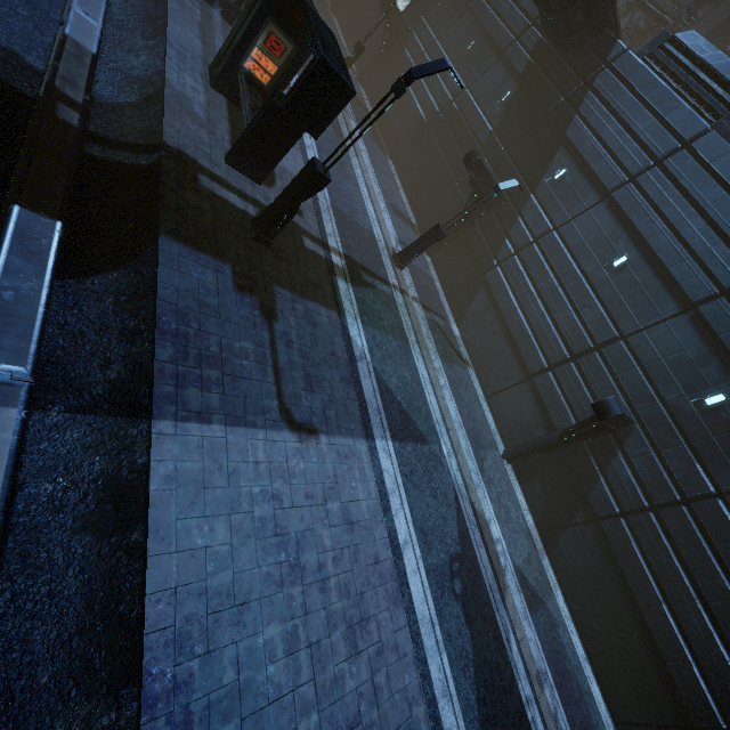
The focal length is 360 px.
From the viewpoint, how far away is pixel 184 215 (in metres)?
7.94

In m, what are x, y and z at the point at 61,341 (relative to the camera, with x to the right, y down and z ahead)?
(-4.96, -0.38, 5.96)

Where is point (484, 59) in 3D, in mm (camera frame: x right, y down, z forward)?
(7128, -18247, 21828)

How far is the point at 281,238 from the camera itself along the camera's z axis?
1038cm

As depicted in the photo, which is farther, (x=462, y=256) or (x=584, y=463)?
(x=462, y=256)

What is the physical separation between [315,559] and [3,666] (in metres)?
3.99

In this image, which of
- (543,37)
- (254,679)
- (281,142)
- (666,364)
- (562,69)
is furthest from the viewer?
(543,37)

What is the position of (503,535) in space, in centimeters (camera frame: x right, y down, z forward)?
(473, 581, 1245)

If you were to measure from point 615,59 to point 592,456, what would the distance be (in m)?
18.0

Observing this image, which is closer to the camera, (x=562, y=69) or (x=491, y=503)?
(x=491, y=503)

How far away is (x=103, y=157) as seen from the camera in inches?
320

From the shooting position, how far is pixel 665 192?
14289 millimetres

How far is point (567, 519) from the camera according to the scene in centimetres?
1435

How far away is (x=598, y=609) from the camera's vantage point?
43.2 ft

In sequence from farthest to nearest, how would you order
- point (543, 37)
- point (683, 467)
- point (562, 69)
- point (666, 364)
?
point (543, 37), point (562, 69), point (666, 364), point (683, 467)

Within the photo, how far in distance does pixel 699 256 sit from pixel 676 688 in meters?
14.4

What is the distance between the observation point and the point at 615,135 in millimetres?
15938

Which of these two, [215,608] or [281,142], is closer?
[215,608]

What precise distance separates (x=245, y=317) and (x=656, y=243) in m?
15.6

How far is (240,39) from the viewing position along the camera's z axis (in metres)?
10.4

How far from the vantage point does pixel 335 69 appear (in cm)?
803

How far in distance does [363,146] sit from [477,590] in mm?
22237

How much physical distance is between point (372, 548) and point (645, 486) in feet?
36.2
